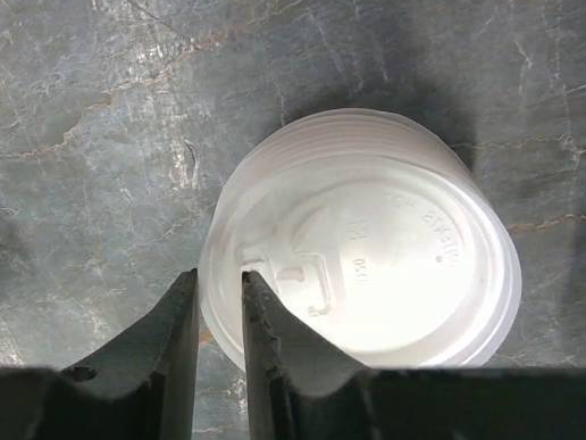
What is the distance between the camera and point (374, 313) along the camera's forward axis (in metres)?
0.163

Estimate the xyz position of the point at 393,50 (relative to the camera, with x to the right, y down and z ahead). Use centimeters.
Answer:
(3.2, -5.5, 16.5)

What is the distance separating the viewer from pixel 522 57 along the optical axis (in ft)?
0.535

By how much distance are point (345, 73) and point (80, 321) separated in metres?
0.184

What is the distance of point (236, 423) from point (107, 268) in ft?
0.389

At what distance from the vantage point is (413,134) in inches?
6.32

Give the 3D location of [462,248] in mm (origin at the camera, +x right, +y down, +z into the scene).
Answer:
(48, 8, 149)

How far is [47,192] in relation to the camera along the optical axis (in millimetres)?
208

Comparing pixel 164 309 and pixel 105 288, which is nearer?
pixel 164 309

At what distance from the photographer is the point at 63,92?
0.183 m

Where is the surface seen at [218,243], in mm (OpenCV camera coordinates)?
(-23, 7, 147)

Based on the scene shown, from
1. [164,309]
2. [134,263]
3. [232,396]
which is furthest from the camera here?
[232,396]

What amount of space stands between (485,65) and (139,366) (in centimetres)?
14.3

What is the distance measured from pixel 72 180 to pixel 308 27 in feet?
0.386

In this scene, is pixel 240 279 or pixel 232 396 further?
pixel 232 396

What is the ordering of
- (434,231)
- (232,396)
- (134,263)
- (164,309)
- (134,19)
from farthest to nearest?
1. (232,396)
2. (134,263)
3. (134,19)
4. (434,231)
5. (164,309)

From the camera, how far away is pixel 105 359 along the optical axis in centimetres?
7.7

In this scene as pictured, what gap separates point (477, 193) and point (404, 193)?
0.061 ft

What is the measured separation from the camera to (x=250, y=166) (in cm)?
15.7

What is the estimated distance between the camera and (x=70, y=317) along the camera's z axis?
24.8cm

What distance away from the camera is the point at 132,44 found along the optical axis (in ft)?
0.562

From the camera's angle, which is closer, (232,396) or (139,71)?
(139,71)
